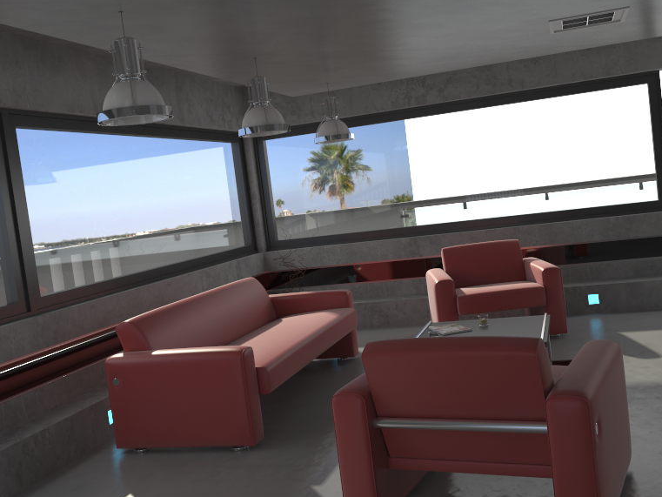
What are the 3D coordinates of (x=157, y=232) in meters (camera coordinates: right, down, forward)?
(-1.68, -0.15, 7.46)

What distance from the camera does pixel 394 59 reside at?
21.5 feet

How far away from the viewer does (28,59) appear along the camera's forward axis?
18.6 feet

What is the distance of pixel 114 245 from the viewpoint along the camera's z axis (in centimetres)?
676

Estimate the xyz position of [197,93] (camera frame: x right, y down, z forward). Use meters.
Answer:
(-1.42, -1.66, 8.26)

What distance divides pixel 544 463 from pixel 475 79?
6.03 meters

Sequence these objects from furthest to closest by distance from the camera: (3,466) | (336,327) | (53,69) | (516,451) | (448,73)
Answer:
(448,73)
(336,327)
(53,69)
(3,466)
(516,451)

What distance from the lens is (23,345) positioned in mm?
5327

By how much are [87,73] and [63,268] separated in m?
1.63

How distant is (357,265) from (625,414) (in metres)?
5.61

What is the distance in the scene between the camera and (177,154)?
7996 mm

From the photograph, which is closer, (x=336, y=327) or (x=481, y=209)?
(x=336, y=327)

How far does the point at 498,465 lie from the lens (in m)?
3.41

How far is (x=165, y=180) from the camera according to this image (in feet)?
25.3

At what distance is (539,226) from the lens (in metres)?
8.56

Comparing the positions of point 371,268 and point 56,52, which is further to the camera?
point 371,268

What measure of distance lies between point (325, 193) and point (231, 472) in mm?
5266

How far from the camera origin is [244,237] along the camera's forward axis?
9.43 metres

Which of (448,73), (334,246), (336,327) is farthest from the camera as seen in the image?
(334,246)

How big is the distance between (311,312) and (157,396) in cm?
239

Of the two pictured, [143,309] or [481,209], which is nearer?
[143,309]

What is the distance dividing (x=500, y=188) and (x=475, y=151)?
0.51m

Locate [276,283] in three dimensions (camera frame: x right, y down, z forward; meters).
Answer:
(-0.68, 0.43, 9.56)
